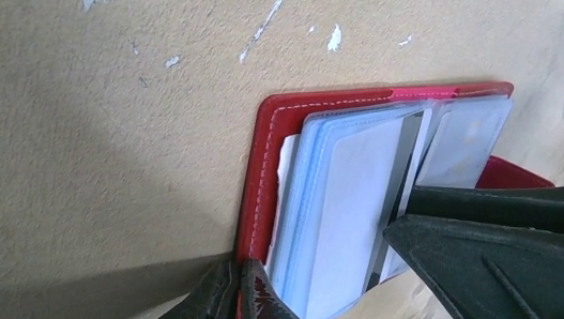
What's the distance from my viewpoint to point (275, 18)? ~11.8 centimetres
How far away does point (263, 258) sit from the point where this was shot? ~15.2 centimetres
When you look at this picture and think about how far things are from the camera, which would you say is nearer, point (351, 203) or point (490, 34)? point (351, 203)
